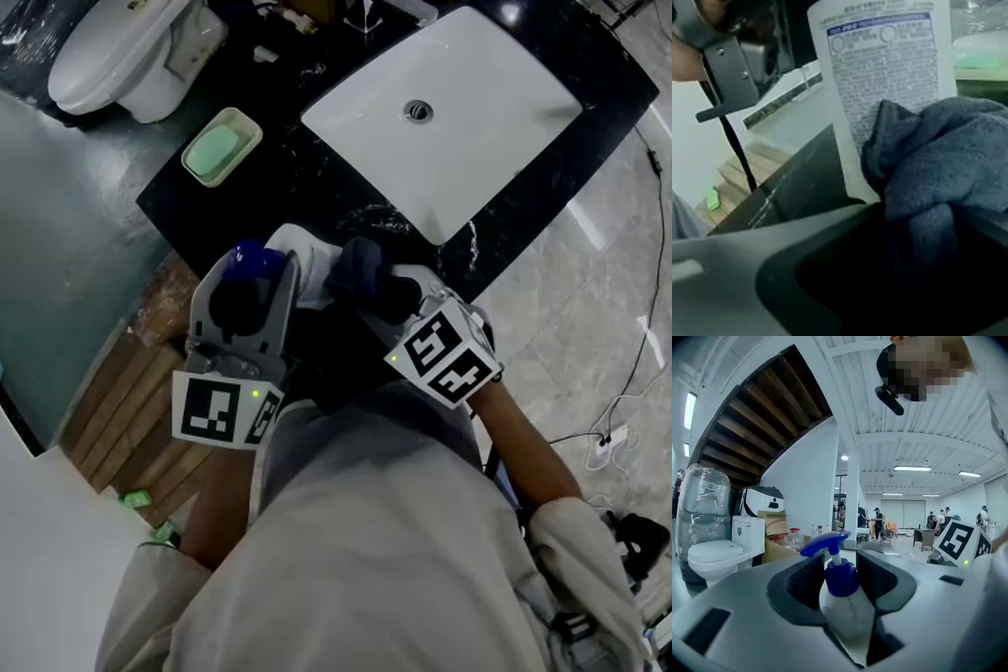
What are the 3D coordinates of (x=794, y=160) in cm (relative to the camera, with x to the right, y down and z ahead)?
(-5.1, -0.8, 26.3)

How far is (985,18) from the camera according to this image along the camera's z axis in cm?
82.0

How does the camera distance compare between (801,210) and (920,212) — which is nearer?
(920,212)

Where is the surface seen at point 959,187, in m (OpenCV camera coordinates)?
(0.052, 0.011, 0.091)

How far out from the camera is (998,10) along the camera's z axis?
0.746 m

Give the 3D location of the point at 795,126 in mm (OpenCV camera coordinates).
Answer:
(-363, -319, 1842)

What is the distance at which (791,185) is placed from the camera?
0.759ft

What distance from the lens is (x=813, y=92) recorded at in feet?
7.673

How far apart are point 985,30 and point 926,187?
1312 mm

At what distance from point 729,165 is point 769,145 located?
0.374 m

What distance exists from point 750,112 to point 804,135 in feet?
2.009

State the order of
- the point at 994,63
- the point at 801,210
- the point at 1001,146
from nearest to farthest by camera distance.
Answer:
the point at 1001,146 < the point at 801,210 < the point at 994,63

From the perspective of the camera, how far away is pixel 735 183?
1622mm

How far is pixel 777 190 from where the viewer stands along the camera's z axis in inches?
9.18

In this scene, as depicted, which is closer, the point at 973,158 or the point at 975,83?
the point at 973,158

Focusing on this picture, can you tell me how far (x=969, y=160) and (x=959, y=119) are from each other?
2.1 centimetres

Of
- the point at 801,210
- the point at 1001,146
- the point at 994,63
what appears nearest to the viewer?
the point at 1001,146

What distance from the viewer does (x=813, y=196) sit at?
0.697ft

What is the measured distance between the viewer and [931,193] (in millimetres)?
93

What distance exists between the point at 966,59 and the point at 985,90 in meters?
0.092

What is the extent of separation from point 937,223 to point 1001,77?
289 mm

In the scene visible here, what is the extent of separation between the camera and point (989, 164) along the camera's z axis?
0.287 ft
